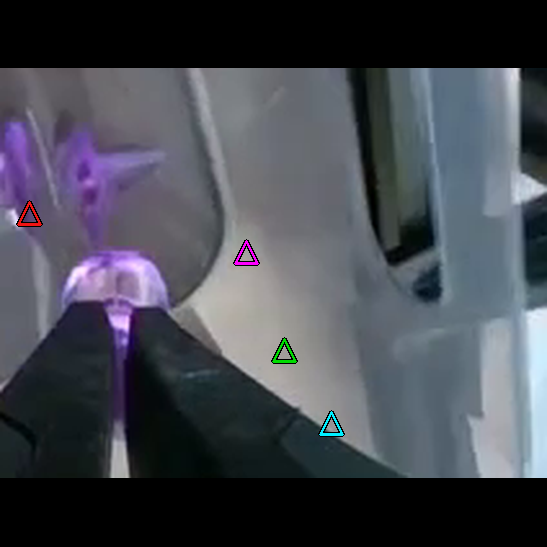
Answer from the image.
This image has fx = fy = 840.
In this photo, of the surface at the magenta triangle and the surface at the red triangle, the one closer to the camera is the surface at the red triangle.
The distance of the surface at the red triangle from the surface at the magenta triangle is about 0.05 metres.
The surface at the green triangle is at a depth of 0.21 metres.
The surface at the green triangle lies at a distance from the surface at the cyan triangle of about 0.03 metres.
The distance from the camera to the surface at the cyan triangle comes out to 0.23 metres.
